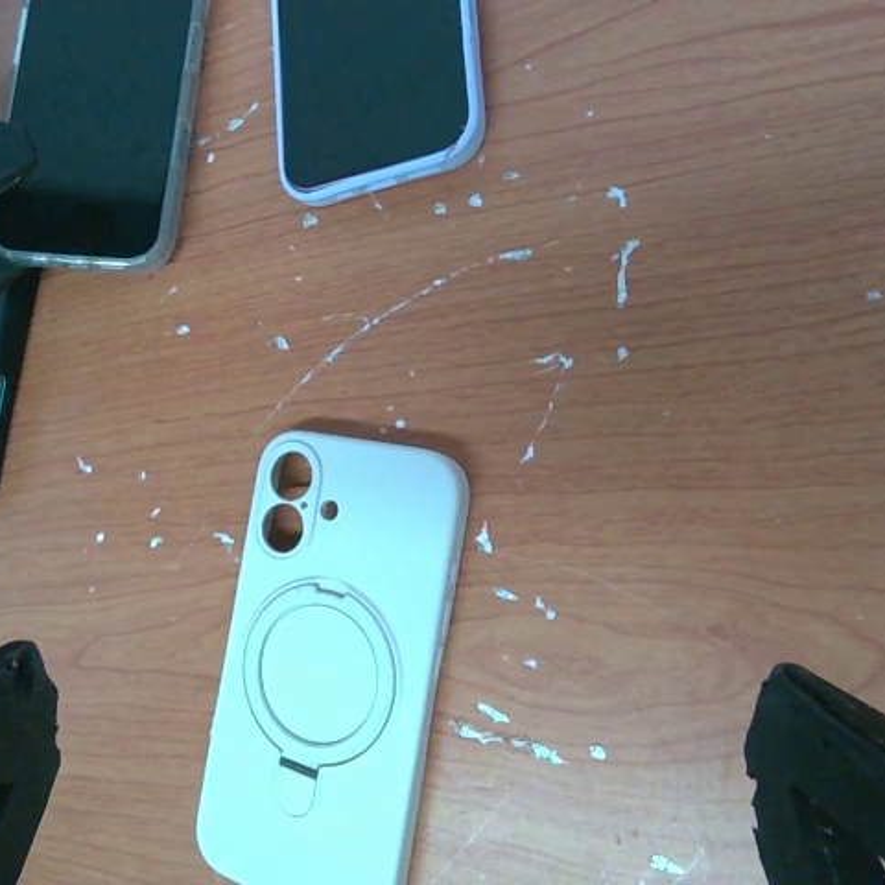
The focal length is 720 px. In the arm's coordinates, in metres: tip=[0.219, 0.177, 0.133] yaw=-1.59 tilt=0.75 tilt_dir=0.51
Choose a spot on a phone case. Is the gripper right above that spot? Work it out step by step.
Phone case: at (463, 148)
Going straight down, the gripper lands at: (596, 610)
Gap right in the image ≈ -0.033 m
Gap up in the image ≈ 0.144 m
Image right, in the arm's axes = (cos(yaw), sin(yaw)) = (cos(-1.59), sin(-1.59)) = (-0.019, -1.000)
Image up, in the arm's axes = (-sin(yaw), cos(yaw)) = (1.000, -0.019)
Move = gap right × image right + gap up × image up = -0.033 × (-0.019, -1.000) + 0.144 × (1.000, -0.019) = (0.145, 0.030) m
Target = tip + move = (0.219, 0.177) + (0.145, 0.030) = (0.364, 0.207) m
Length of the move = √(0.145² + 0.030²) = 0.148 m
Lined up (within 0.02 m)? 0.148 ≥ 0.02, so no
